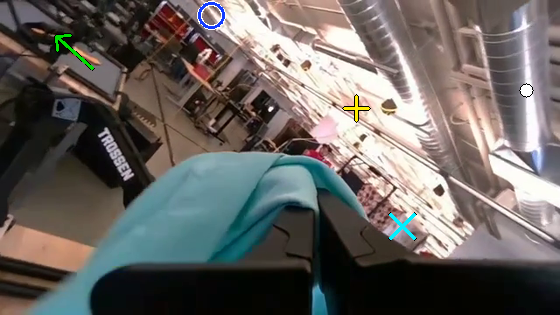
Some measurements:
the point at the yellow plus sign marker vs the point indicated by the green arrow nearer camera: The point indicated by the green arrow.
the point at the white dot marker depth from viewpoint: 221 cm.
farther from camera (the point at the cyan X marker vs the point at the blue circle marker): The point at the blue circle marker.
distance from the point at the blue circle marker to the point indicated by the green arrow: 429 cm.
